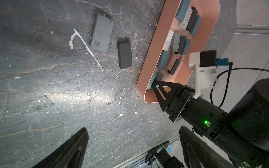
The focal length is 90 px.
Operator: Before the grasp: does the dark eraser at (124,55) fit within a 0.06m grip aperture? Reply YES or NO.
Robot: YES
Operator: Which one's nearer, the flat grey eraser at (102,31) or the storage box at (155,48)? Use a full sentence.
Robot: Checking the flat grey eraser at (102,31) against the storage box at (155,48), the one with less depth is the flat grey eraser.
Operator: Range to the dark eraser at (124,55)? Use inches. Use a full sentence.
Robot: The estimated depth of the dark eraser at (124,55) from the camera is 6.9in.
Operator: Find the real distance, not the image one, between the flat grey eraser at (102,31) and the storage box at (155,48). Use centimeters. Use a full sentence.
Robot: The vector from the flat grey eraser at (102,31) to the storage box at (155,48) has a length of 10.6cm.
